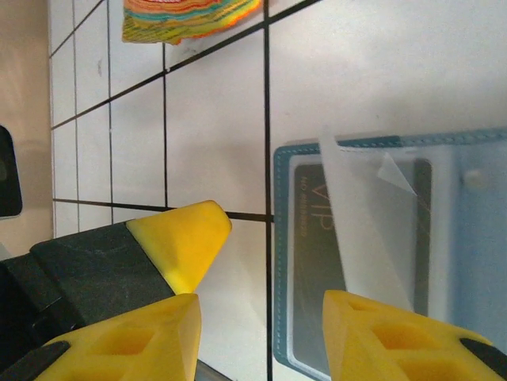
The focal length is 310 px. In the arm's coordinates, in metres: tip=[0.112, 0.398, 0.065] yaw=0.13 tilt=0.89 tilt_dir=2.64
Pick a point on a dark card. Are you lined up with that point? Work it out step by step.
Dark card: at (313, 238)
Spot straight below the gripper: (345, 277)
Error right in the picture ≈ -0.016 m
Error up in the picture ≈ 0.014 m
Picture right, in the arm's axes = (cos(yaw), sin(yaw)) = (cos(0.13), sin(0.13)) = (0.992, 0.130)
Picture up, in the arm's axes = (-sin(yaw), cos(yaw)) = (-0.130, 0.992)
Move = error right × picture right + error up × picture up = -0.016 × (0.992, 0.130) + 0.014 × (-0.130, 0.992) = (-0.018, 0.012) m
New position = tip + move = (0.112, 0.398) + (-0.018, 0.012) = (0.094, 0.410) m
Distance to move = √((-0.018)² + 0.012²) = 0.022 m
Lined up (within 0.02 m)? 0.022 ≥ 0.02, so no
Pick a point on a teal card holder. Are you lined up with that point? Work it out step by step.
Teal card holder: at (282, 262)
Spot straight below the gripper: (345, 277)
Error right in the picture ≈ -0.035 m
Error up in the picture ≈ 0.001 m
Picture right, in the arm's axes = (cos(yaw), sin(yaw)) = (cos(0.13), sin(0.13)) = (0.992, 0.130)
Picture up, in the arm's axes = (-sin(yaw), cos(yaw)) = (-0.130, 0.992)
Move = error right × picture right + error up × picture up = -0.035 × (0.992, 0.130) + 0.001 × (-0.130, 0.992) = (-0.035, -0.004) m
New position = tip + move = (0.112, 0.398) + (-0.035, -0.004) = (0.077, 0.394) m
Distance to move = √((-0.035)² + (-0.004)²) = 0.035 m
Lined up (within 0.02 m)? 0.035 ≥ 0.02, so no
